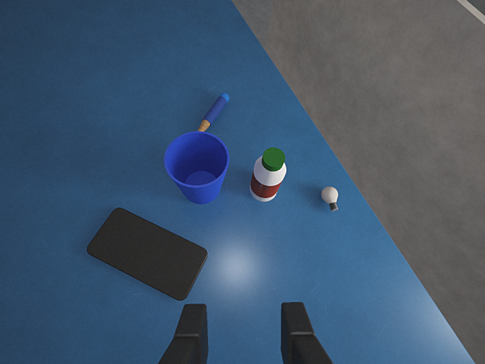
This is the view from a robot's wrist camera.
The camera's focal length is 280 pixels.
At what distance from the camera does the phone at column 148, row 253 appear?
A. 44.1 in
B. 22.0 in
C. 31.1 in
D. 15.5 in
D
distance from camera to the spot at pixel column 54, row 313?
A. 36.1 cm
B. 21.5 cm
A
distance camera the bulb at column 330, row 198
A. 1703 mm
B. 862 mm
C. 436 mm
C
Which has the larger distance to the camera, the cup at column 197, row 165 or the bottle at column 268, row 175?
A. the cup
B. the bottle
A
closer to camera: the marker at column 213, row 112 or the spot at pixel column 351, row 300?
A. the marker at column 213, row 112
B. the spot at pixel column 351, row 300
B
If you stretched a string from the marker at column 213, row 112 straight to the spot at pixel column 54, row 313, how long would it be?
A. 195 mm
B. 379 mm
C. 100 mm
B
